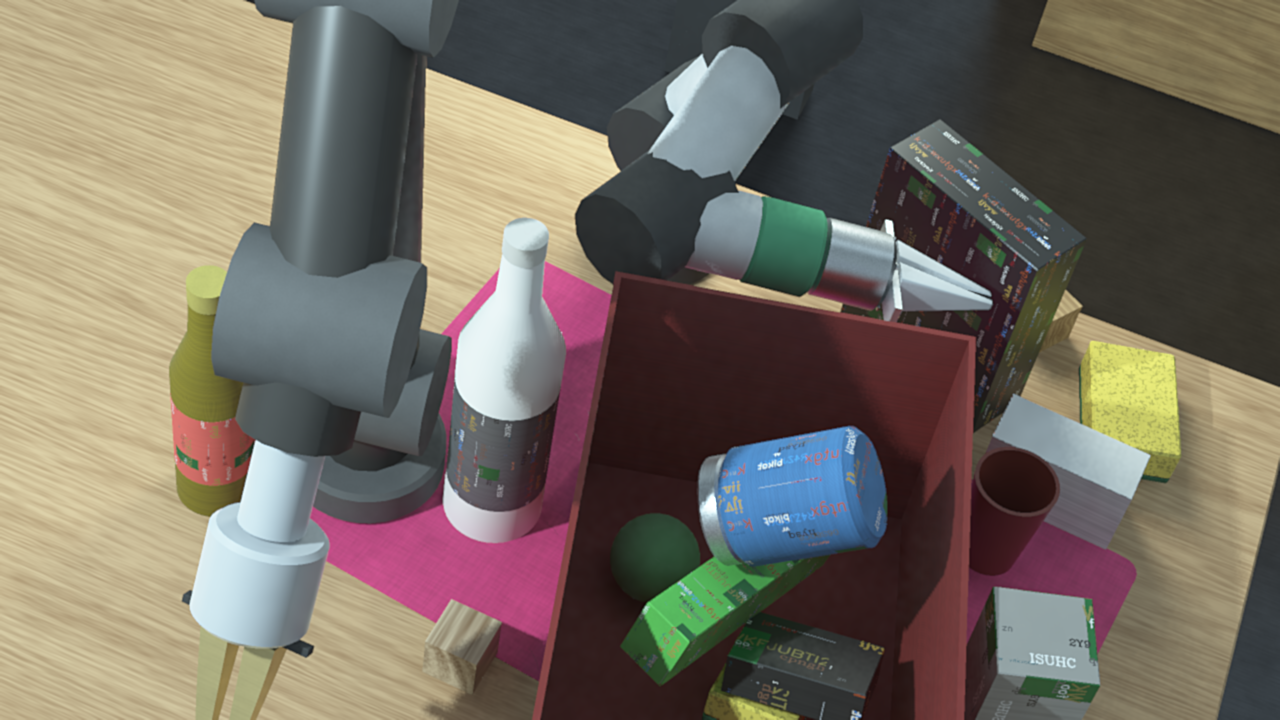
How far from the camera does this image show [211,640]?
1.288 meters

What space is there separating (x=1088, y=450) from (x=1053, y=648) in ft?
1.046

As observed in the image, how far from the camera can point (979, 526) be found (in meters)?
1.599

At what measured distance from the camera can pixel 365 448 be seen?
5.135 ft

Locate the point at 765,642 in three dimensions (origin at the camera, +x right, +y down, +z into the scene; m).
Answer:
(0.086, 0.193, 1.441)

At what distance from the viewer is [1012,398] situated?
65.82 inches

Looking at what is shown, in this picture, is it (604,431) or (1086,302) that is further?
(1086,302)

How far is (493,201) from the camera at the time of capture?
1.834 m

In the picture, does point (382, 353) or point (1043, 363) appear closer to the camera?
point (382, 353)

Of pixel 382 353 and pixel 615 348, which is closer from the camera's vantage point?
pixel 382 353

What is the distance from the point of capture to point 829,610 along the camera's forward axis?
5.241 feet

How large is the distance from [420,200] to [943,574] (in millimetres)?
432

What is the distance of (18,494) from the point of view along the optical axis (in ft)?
5.171

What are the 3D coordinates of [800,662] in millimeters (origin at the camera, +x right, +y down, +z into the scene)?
(108, 204, 1424)

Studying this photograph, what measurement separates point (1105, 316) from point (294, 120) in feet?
6.602

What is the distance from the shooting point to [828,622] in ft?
5.218

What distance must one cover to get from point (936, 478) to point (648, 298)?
0.811 feet
